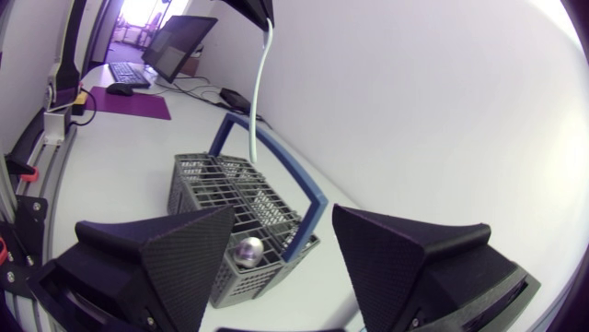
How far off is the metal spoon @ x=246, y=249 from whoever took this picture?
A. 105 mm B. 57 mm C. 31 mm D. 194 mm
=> D. 194 mm
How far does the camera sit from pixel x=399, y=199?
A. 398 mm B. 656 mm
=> B. 656 mm
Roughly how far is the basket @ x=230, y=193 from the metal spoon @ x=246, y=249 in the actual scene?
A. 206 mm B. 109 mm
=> B. 109 mm
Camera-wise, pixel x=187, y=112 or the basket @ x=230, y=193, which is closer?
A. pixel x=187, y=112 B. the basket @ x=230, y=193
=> B. the basket @ x=230, y=193
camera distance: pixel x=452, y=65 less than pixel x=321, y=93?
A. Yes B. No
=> A. Yes
